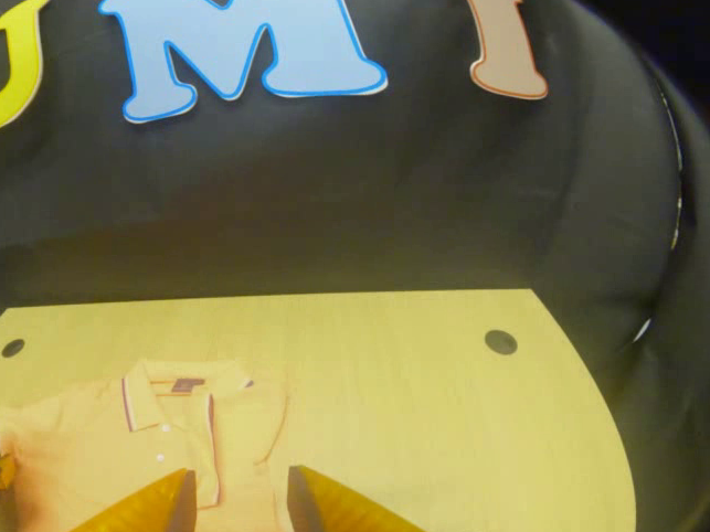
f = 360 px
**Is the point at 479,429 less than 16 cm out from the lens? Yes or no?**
No.

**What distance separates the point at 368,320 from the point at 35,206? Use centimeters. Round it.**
63 cm.

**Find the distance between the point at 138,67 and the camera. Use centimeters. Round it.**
37 cm.

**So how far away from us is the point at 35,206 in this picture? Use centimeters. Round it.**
43 cm.

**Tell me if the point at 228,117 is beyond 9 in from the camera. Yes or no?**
Yes.

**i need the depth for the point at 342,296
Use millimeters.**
622 mm.

